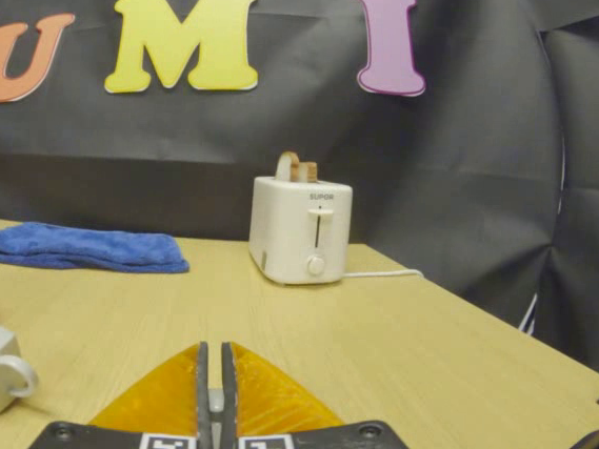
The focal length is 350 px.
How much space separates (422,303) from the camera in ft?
1.546

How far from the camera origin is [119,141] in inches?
26.53

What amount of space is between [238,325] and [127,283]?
190 millimetres

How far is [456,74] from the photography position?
0.690 meters

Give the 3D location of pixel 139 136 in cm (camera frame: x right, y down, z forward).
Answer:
(-34.1, -22.5, 67.8)

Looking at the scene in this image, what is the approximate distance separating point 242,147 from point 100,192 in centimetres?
35.0

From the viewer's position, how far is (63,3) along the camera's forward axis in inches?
23.48

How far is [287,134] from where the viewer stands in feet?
2.326

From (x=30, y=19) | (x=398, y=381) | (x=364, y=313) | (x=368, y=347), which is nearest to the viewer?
(x=398, y=381)

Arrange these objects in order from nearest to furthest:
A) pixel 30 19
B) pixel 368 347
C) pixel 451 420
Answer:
pixel 451 420 → pixel 368 347 → pixel 30 19

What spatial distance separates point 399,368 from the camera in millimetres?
289

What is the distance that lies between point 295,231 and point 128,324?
0.271 meters

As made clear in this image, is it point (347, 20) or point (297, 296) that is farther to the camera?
point (347, 20)

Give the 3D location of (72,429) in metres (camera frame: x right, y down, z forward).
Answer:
(-0.053, 0.061, 0.059)

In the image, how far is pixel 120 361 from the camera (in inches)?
9.65

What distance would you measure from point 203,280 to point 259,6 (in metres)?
0.682

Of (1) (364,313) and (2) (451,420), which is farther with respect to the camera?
(1) (364,313)

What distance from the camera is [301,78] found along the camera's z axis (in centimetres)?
68.2

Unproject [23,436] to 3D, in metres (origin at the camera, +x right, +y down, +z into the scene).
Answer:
(-0.152, 0.153, 0.119)

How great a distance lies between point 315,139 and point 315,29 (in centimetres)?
28.7

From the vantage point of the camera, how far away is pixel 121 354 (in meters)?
0.255

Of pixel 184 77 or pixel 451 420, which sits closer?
pixel 451 420

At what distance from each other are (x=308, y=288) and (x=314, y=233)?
0.092 m
